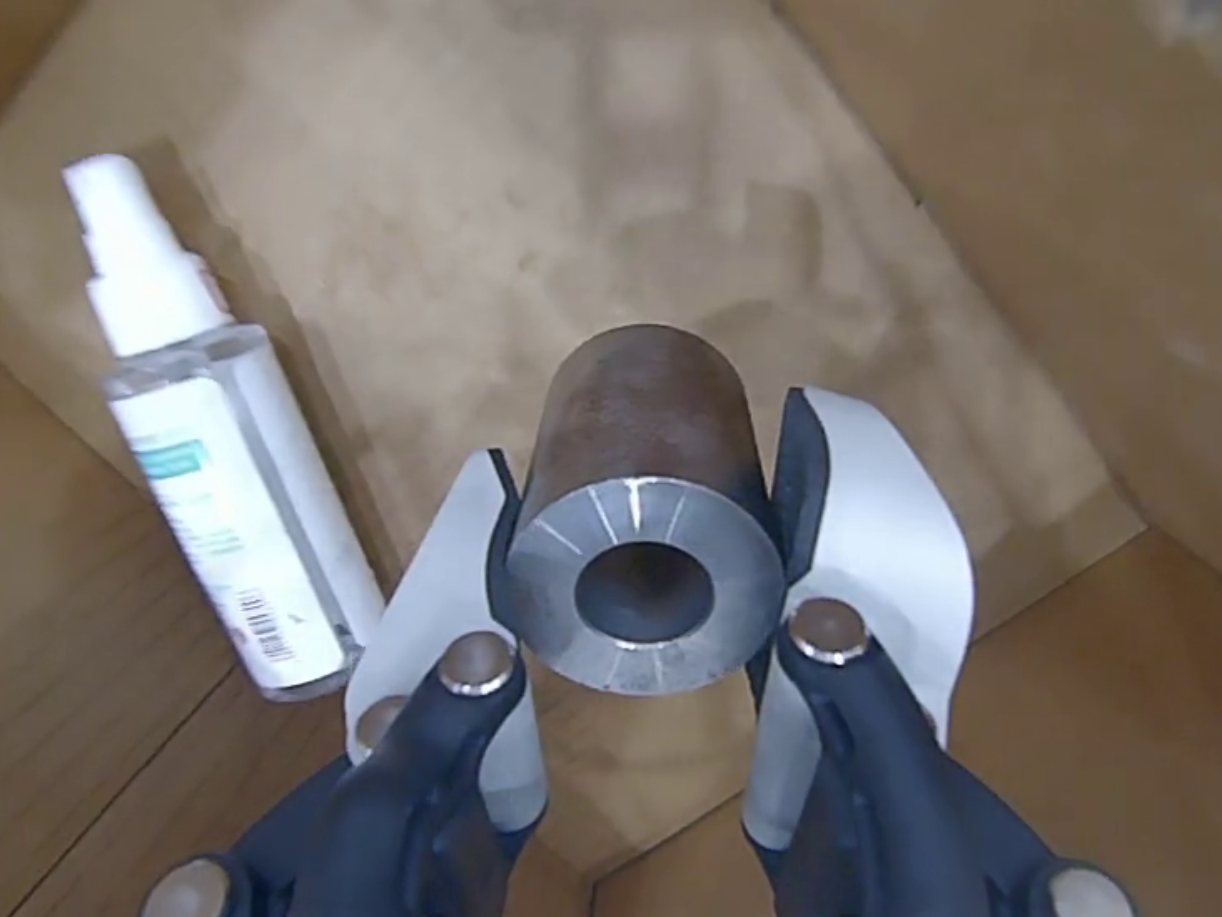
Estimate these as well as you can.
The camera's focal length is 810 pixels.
Query: If this picture were rotated 180 degrees, would the small metal cylinder at column 643, row 565 end up to the left or right of the spray bottle at column 199, row 393?
A) left
B) right
Result: A)
Query: Which side edge of the image is the spray bottle at column 199, row 393 not close to, right or left?
A) left
B) right
Result: B)
